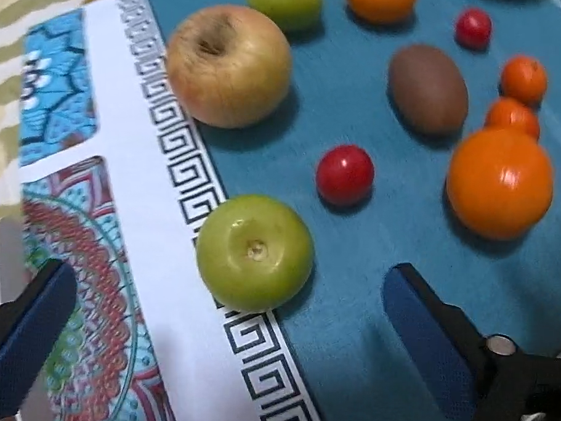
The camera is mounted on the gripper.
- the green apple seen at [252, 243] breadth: 4.9 cm
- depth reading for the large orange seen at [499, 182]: 14.3 cm
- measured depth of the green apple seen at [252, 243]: 15.0 cm
